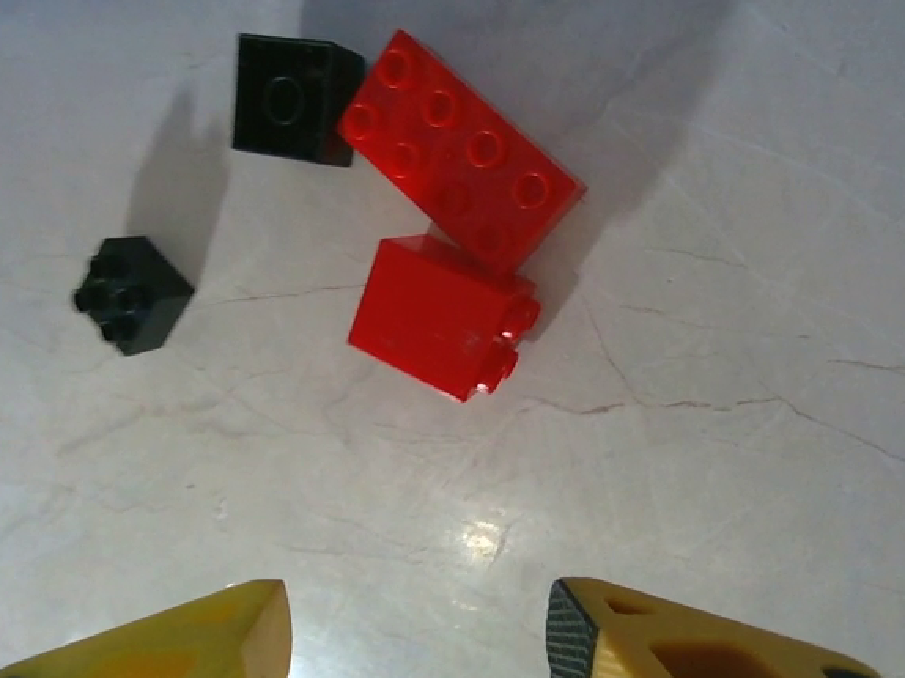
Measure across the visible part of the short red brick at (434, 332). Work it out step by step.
Real span ≈ 3.5 cm
Opposite edges: (414, 377), (469, 258)
Span in pixels = sqrt((469 - 414)^2 + (377 - 258)^2) = 131 px
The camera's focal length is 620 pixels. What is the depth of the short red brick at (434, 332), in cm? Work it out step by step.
Distance = focal length * real span / span in pixels = 620 * 3.5 / 131 = 16.6 cm
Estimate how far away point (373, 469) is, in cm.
22.0
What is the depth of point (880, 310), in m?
0.150
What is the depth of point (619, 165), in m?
0.165
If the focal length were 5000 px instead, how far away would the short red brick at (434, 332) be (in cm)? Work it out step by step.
Distance = focal length * real span / span in pixels = 5000 * 3.5 / 131 = 133.6 cm
